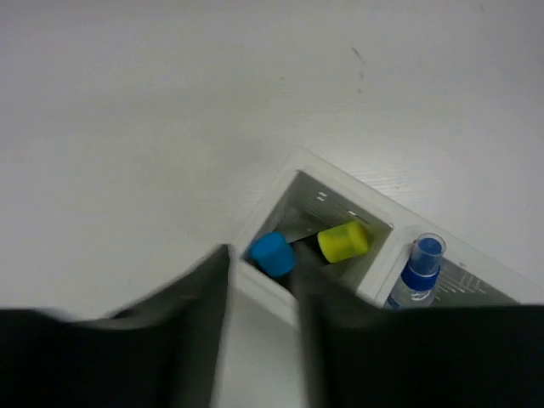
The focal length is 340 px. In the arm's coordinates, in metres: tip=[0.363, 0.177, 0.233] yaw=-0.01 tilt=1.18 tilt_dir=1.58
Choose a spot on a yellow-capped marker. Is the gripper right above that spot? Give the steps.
Yellow-capped marker: pixel (343, 240)
Spot straight below the gripper: (274, 272)
Offset right in the image ~ 0.052 m
Offset up in the image ~ 0.024 m
Image right, in the arm's axes = (cos(yaw), sin(yaw)) = (cos(-0.01), sin(-0.01)) = (1.000, -0.010)
Image up, in the arm's axes = (-sin(yaw), cos(yaw)) = (0.010, 1.000)
Move = offset right * image right + offset up * image up = 0.052 * (1.000, -0.010) + 0.024 * (0.010, 1.000) = (0.052, 0.023) m
New position = tip + move = (0.363, 0.177) + (0.052, 0.023) = (0.415, 0.200) m
Distance to move = sqrt(0.052**2 + 0.023**2) = 0.057 m
Lined up (within 0.02 m)? 0.057 >= 0.02, so no
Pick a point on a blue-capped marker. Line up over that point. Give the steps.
Blue-capped marker: pixel (272, 252)
Spot straight below the gripper: (274, 272)
Offset right in the image ~ 0.000 m
Offset up in the image ~ 0.012 m
Image right, in the arm's axes = (cos(yaw), sin(yaw)) = (cos(-0.01), sin(-0.01)) = (1.000, -0.010)
Image up, in the arm's axes = (-sin(yaw), cos(yaw)) = (0.010, 1.000)
Move = offset right * image right + offset up * image up = 0.000 * (1.000, -0.010) + 0.012 * (0.010, 1.000) = (0.000, 0.012) m
New position = tip + move = (0.363, 0.177) + (0.000, 0.012) = (0.363, 0.189) m
Distance to move = sqrt(0.000**2 + 0.012**2) = 0.012 m
Lined up before the move (within 0.02 m)? 0.012 < 0.02, so yes
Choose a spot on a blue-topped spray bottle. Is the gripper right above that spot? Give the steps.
Blue-topped spray bottle: pixel (416, 272)
Spot straight below the gripper: (274, 272)
Offset right in the image ~ 0.093 m
Offset up in the image ~ -0.003 m
Image right, in the arm's axes = (cos(yaw), sin(yaw)) = (cos(-0.01), sin(-0.01)) = (1.000, -0.010)
Image up, in the arm's axes = (-sin(yaw), cos(yaw)) = (0.010, 1.000)
Move = offset right * image right + offset up * image up = 0.093 * (1.000, -0.010) + (-0.003) * (0.010, 1.000) = (0.093, -0.004) m
New position = tip + move = (0.363, 0.177) + (0.093, -0.004) = (0.456, 0.173) m
Distance to move = sqrt(0.093**2 + (-0.004)**2) = 0.093 m
Lined up (within 0.02 m)? 0.093 >= 0.02, so no
